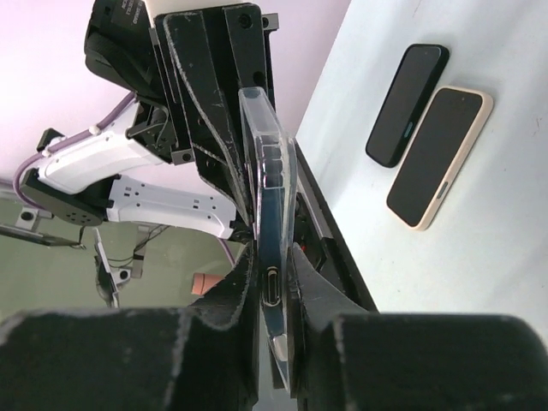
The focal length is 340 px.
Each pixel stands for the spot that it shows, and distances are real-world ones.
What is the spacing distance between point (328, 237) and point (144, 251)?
2.148ft

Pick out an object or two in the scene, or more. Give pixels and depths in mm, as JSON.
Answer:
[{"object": "case", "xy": [267, 163], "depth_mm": 115}]

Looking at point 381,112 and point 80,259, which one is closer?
point 381,112

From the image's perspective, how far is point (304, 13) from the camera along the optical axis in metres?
0.681

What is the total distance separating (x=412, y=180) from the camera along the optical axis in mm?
376

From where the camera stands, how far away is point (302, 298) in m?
0.085

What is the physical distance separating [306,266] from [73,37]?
2.469 ft

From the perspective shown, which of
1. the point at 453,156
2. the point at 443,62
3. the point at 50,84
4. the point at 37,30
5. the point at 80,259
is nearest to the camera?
the point at 453,156

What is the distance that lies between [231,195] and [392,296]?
0.268m

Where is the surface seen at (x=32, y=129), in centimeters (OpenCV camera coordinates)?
(-54.6, -17.3, 73.6)

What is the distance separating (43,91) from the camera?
2.266ft

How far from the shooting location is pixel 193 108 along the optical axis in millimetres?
210

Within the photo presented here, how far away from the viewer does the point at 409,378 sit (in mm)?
30

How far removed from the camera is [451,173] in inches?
12.90

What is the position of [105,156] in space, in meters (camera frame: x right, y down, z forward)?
(-0.196, -0.059, 0.379)

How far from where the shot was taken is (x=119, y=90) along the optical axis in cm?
70.6

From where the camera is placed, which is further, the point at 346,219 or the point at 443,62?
the point at 346,219
